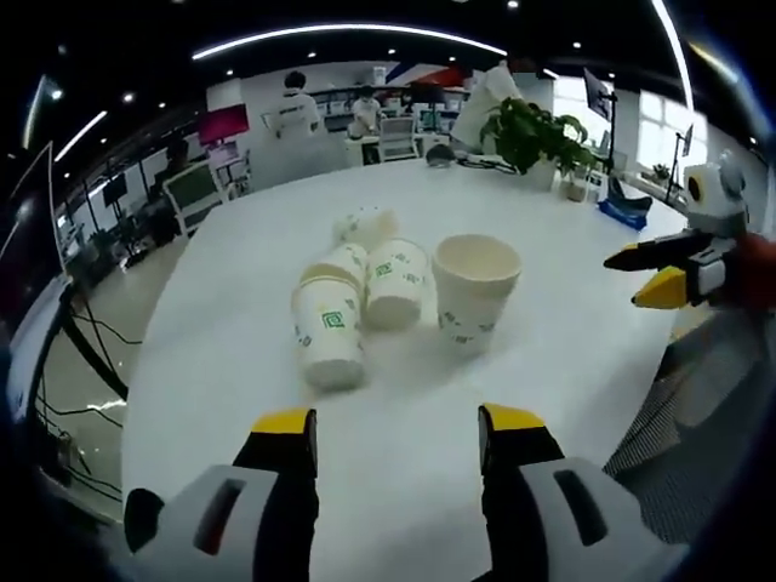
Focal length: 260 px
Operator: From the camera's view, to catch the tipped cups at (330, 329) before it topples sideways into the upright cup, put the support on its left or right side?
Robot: right
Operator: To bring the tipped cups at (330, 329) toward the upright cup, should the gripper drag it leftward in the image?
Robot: no
